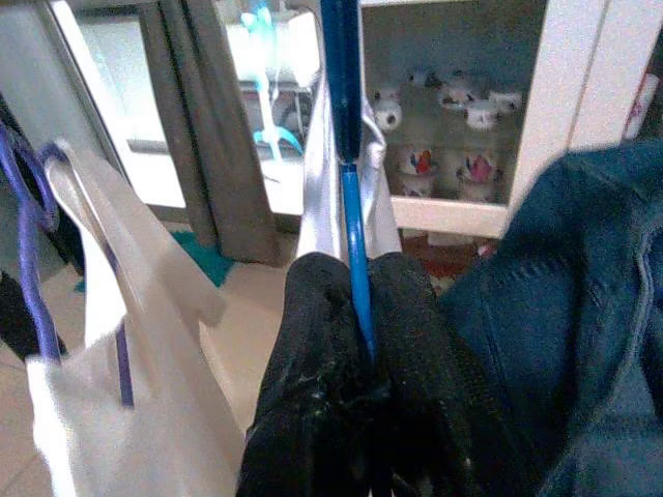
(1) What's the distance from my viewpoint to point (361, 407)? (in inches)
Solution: 2.4 inches.
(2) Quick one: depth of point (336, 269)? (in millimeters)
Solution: 87 millimeters.
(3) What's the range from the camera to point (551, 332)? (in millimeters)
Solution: 184 millimeters.
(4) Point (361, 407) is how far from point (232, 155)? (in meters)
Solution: 1.142 meters.
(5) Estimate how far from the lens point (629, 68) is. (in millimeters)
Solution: 545 millimeters.
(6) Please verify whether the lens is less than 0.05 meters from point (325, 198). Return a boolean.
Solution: False
